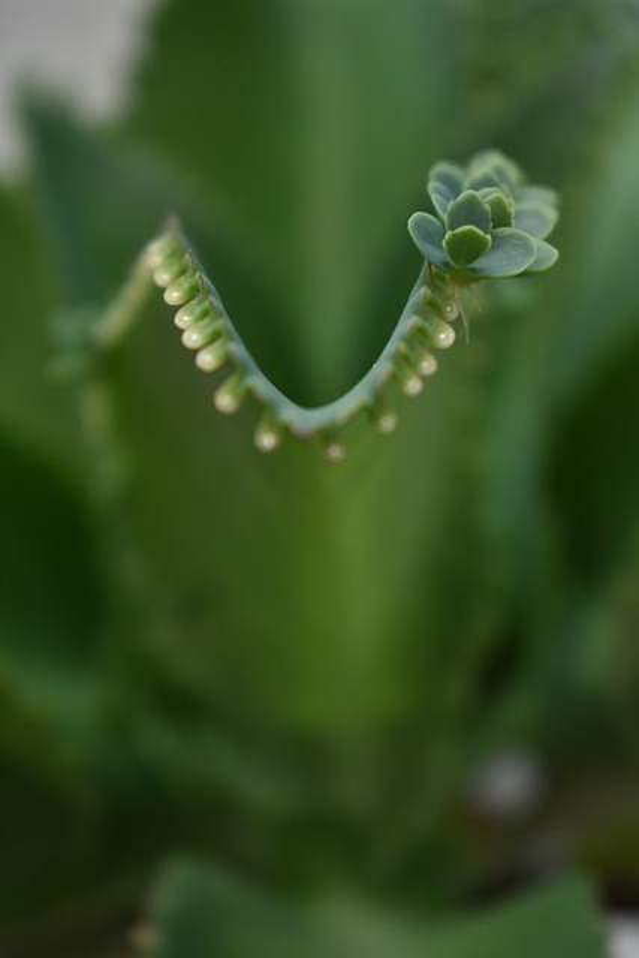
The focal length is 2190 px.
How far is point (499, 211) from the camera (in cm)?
20.4
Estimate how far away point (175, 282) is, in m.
0.193
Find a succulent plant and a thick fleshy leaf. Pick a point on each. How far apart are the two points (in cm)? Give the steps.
Succulent plant: pixel (485, 220), depth ≈ 20.0 cm
Thick fleshy leaf: pixel (506, 255), depth ≈ 19.8 cm
Offset in the image plane ≈ 0.4 cm
Depth offset = 20.0 − 19.8 = 0.2 cm
Total distance = √(offset in the image plane² + depth offset²) = √(0.4² + 0.2²) = 0.4 cm
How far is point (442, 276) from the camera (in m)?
0.198
